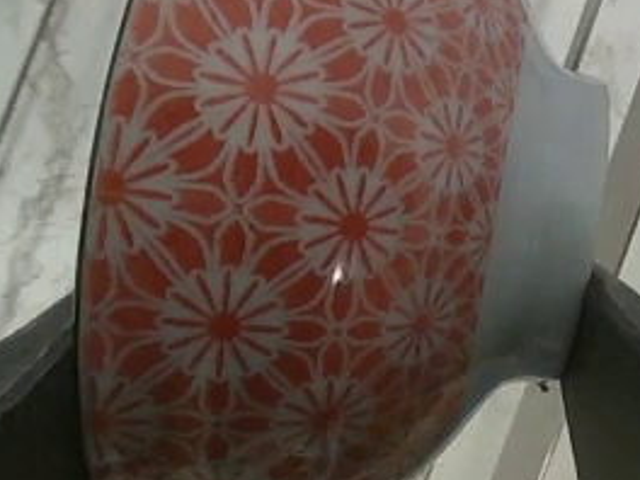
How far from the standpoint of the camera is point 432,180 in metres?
0.106

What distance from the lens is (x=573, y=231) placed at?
12.5cm

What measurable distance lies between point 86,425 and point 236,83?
0.133 feet

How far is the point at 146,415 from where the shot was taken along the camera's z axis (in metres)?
0.105

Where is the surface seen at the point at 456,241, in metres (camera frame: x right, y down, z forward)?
(0.016, 0.000, 0.108)

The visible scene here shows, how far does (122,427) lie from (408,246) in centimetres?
3.7

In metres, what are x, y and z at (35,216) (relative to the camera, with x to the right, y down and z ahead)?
(-0.077, -0.007, 0.261)

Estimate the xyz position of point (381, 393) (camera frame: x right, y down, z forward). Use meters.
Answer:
(0.007, 0.017, 0.109)

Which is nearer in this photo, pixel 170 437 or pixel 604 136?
pixel 170 437

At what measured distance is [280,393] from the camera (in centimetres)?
10.5

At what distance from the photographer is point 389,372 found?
0.354 ft

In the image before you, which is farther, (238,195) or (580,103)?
(580,103)

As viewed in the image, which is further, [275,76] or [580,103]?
[580,103]

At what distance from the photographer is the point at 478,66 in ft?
0.367

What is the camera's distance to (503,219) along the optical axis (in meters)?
0.113

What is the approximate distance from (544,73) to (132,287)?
6.0cm

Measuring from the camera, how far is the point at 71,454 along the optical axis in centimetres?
11.0

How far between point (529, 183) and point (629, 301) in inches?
0.77

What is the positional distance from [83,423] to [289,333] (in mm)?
25

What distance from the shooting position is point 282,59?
10.2cm
